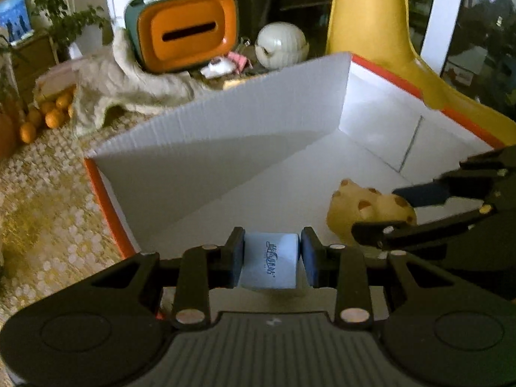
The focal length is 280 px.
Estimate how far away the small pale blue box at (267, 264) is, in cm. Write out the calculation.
True size ~ 2.9 cm
Opposite edges: (267, 289), (269, 232)
Size in the image = sqrt((269 - 267)**2 + (289 - 232)**2) = 57 px
Distance from the camera = focal length * true size / size in the image = 280 * 2.9 / 57 = 14.2 cm
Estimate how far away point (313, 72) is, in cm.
26.4
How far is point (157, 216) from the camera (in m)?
0.224
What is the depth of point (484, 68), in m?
1.526
